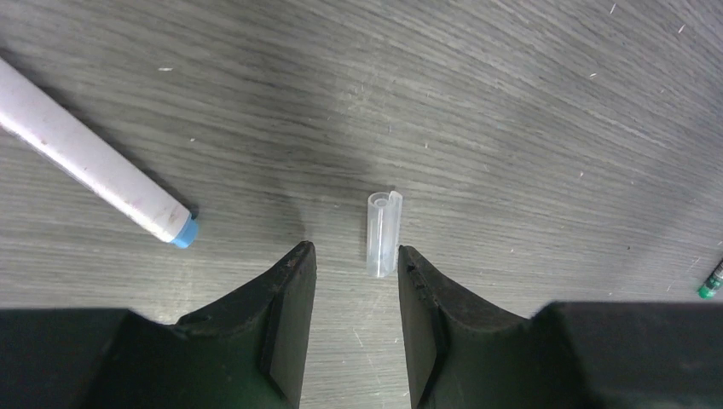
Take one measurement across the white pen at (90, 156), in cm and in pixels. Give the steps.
Actual size ≈ 1.3 cm
Edge pixels: (74, 177), (104, 141)
Apparent size = sqrt((104 - 74)^2 + (177 - 141)^2) = 47 px
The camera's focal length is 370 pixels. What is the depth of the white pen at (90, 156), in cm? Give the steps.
Distance = focal length * actual size / apparent size = 370 * 1.3 / 47 = 10.2 cm
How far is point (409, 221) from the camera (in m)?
0.166
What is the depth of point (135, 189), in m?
0.110
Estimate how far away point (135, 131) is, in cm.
10.8
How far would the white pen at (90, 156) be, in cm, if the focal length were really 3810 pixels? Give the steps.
Distance = focal length * actual size / apparent size = 3810 * 1.3 / 47 = 105.4 cm
